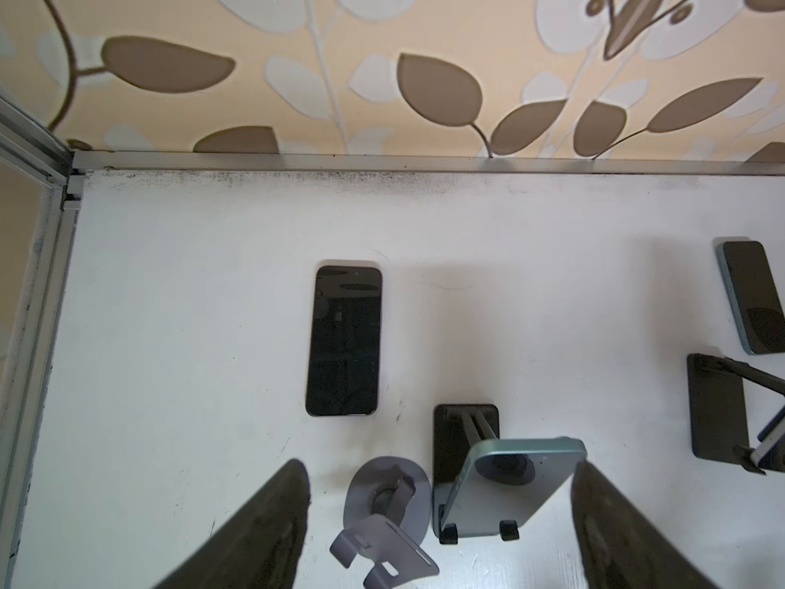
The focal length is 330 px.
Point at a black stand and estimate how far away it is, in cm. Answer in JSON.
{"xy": [715, 375], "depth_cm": 40.1}
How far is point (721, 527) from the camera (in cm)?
36.3
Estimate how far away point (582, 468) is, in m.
0.089
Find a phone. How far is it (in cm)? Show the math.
Position in the image: (342, 389)
Edges: (310, 340), (380, 343)
Size in the image = √((380 - 310)² + (343 - 340)²) = 70 px
Physical size ≈ 7.1 cm
Depth = focal length × physical size / size in the image = 330 × 7.1 / 70 = 33.5 cm
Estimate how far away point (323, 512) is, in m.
0.308
